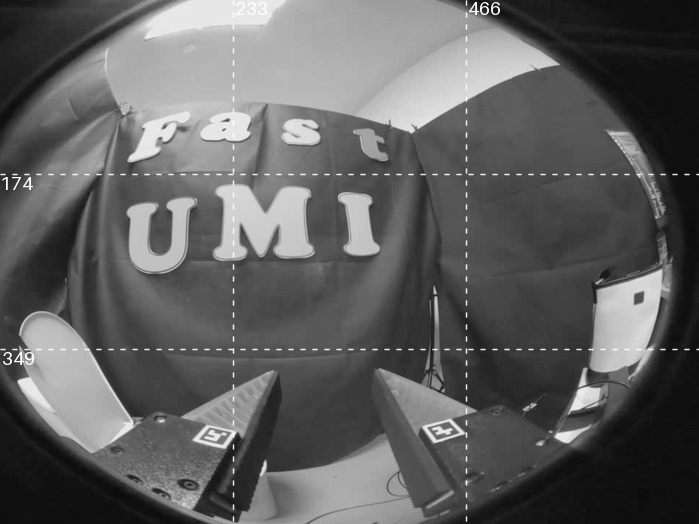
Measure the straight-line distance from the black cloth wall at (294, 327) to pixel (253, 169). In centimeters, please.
Around 72.8 centimeters
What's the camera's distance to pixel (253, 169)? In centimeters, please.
Around 83.3 centimeters
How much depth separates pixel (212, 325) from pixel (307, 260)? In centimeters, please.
Around 17.5 centimeters
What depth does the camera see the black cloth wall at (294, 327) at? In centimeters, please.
Around 76.3 centimeters
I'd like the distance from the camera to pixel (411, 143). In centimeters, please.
Around 124.0 centimeters
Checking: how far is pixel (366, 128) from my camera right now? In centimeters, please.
Around 113.5 centimeters
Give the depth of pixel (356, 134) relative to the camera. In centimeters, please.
Around 109.0 centimeters
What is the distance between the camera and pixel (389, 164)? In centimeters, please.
Around 112.4 centimeters
